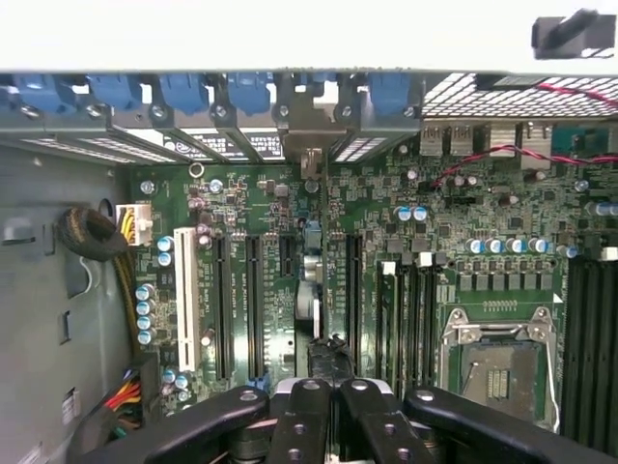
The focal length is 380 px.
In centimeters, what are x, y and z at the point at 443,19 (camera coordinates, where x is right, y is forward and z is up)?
(2.9, 8.2, 4.7)

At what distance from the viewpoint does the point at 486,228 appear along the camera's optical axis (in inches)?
9.37

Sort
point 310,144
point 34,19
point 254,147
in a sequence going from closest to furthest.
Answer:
point 34,19 < point 310,144 < point 254,147

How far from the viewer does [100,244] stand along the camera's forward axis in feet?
0.583

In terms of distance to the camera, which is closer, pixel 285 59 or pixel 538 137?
pixel 285 59

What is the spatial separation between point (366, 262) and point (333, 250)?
2.2 cm

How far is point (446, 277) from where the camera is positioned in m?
0.240

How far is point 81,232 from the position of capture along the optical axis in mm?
170

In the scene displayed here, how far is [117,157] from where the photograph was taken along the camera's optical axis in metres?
0.190

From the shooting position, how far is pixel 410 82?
0.120m

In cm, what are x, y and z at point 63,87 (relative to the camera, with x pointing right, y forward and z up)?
(-7.3, 11.1, 4.4)

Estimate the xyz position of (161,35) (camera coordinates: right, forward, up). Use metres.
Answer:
(-0.032, 0.081, 0.043)

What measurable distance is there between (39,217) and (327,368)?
0.136 meters

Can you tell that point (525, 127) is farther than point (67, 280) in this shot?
Yes

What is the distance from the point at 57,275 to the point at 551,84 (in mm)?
213

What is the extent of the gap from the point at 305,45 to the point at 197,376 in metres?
0.216

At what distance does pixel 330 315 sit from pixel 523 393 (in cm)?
13.8

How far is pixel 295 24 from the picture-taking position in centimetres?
8.1

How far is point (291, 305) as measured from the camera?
0.239 metres

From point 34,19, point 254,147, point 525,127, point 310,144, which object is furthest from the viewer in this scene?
point 525,127

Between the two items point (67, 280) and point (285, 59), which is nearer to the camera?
point (285, 59)

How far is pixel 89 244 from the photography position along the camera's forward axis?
172mm

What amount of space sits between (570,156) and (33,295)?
0.300m
